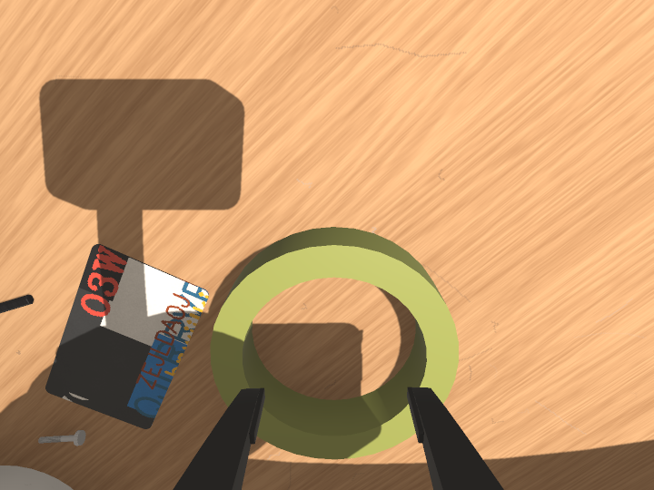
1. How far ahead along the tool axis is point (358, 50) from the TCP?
2.3 inches
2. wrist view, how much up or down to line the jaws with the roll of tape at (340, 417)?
Down by 1.9 inches
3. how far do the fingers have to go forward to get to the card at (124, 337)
2.2 inches
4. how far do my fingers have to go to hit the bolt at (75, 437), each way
Left by 5.0 inches; down by 2.7 inches; forward by 2.0 inches
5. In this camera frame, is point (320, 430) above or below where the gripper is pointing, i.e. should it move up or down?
Down
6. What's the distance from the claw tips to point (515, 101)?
5.0 inches
